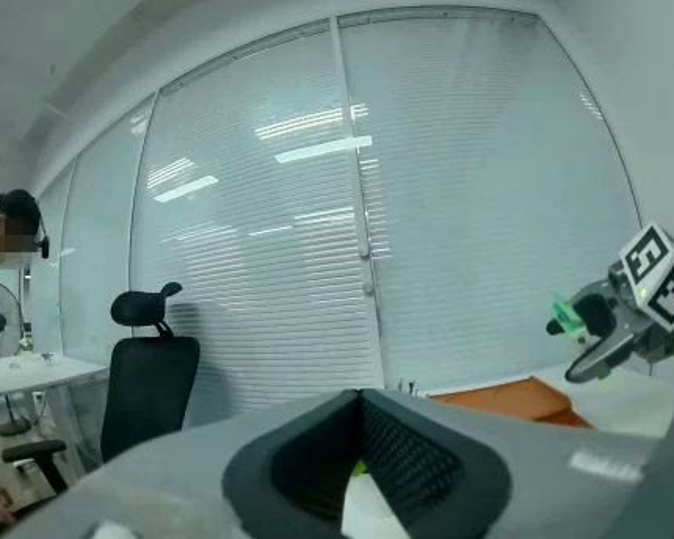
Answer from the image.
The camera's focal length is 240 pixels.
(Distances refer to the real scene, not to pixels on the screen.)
[request] distance point column 386, row 351 and point column 480, row 301
[reply] The estimated distance from point column 480, row 301 to point column 386, row 351 is 319 mm.
[request] I need to know which is nearer the camera, the orange box or point column 522, row 90. It may not be in the frame, in which case answer 'missing'.
[reply] Between the orange box and point column 522, row 90, the one more in the foreground is the orange box.
[request] What's the length of the vector from point column 378, row 332 to point column 438, row 138?
[reply] The estimated distance from point column 438, row 138 to point column 378, row 332 is 653 mm.
